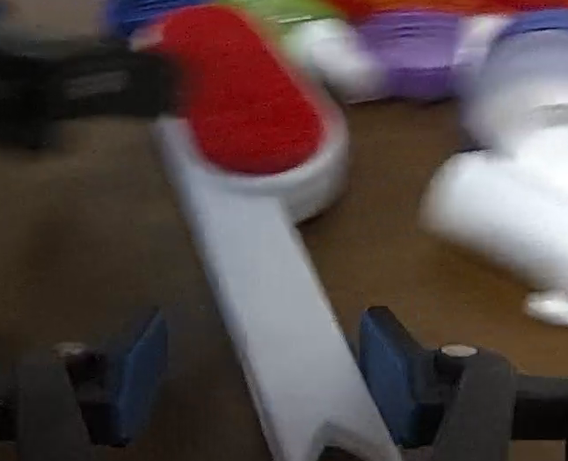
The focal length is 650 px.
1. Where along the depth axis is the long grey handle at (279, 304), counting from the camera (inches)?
6.0 inches.
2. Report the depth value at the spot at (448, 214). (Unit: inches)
7.6 inches.
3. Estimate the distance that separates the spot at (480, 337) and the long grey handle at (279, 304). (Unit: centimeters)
6.6 centimeters.
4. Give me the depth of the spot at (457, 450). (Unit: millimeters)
71 millimeters.
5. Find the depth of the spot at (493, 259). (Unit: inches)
8.0 inches.
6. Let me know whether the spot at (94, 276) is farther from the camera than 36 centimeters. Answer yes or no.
No.
